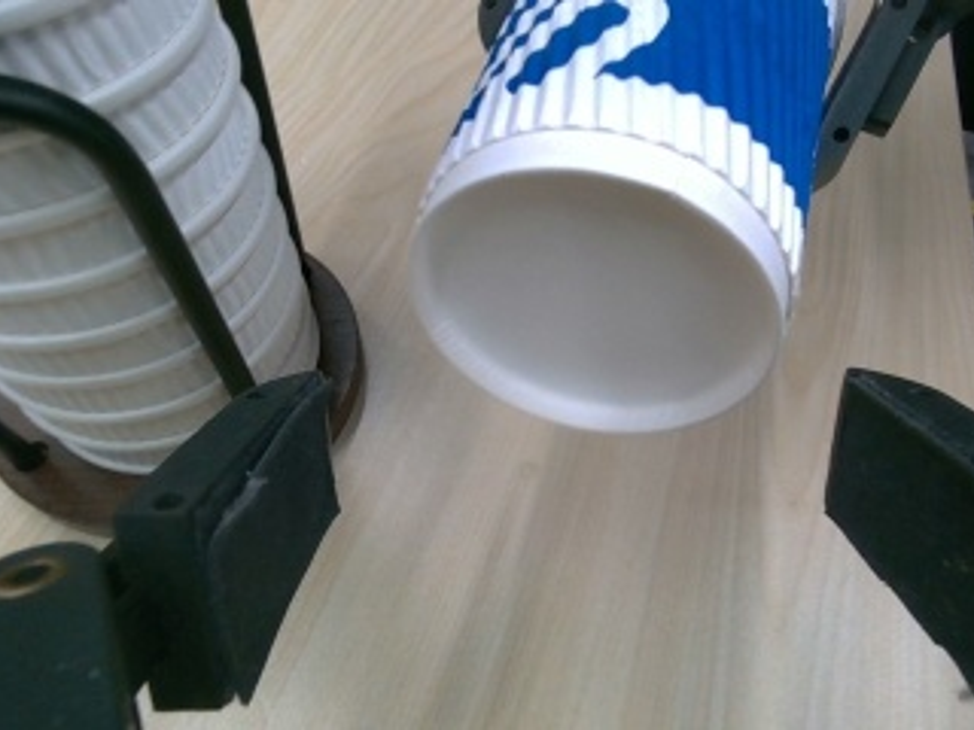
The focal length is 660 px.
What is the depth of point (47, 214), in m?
0.103
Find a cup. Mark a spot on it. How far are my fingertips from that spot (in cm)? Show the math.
Where the fingertips would meet: at (578, 402), depth ≈ 11.2 cm
Cup: at (610, 244), depth ≈ 8.5 cm
Ahead = object depth − fingertip depth = 8.5 − 11.2 = -2.7 cm
Right of the fingertips ≈ 0.2 cm
Down from the fingertips ≈ -2.2 cm
Distance = √(ahead² + right² + down²) = √((-2.7)² + 0.2² + (-2.2)²) = 3.5 cm
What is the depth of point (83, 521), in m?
0.168
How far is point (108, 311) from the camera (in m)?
0.123
